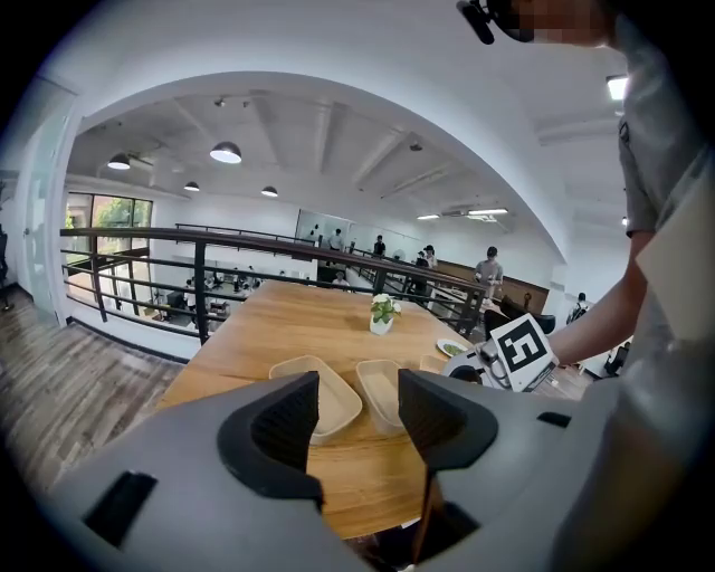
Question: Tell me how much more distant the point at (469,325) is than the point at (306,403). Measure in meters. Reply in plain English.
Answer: The distance from the camera to the point at (469,325) exceeds that to the point at (306,403) by 1.60 m.

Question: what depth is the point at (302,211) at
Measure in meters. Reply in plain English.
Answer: Seen from the camera, the point at (302,211) lies at a depth of 5.18 m.

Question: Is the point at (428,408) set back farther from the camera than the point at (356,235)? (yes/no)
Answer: No

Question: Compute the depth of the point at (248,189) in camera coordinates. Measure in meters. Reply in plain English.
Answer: Along the camera's viewing axis, the point at (248,189) is 4.41 m out.

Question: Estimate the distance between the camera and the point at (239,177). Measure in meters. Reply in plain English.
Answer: As far as I can tell, the point at (239,177) is 4.12 m from the camera.

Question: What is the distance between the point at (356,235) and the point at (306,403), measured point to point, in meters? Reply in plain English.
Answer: The estimated distance from the point at (306,403) to the point at (356,235) is 5.77 m.

